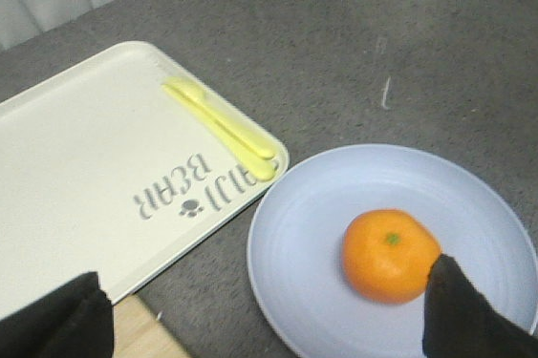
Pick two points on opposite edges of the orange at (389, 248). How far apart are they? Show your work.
True span ≈ 6.8 cm
Edges: (368, 297), (406, 213)
Apparent span = √((406 − 368)² + (297 − 213)²) = 92 px
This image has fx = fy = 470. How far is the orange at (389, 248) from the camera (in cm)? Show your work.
Distance from the camera = focal length × true span ÷ apparent span = 470 × 6.8 ÷ 92 = 34.7 cm
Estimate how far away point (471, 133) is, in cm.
47.8
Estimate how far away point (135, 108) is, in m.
0.502
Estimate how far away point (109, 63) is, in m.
0.543
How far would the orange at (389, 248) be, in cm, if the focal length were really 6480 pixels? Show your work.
Distance from the camera = focal length × true span ÷ apparent span = 6480 × 6.8 ÷ 92 = 479.0 cm
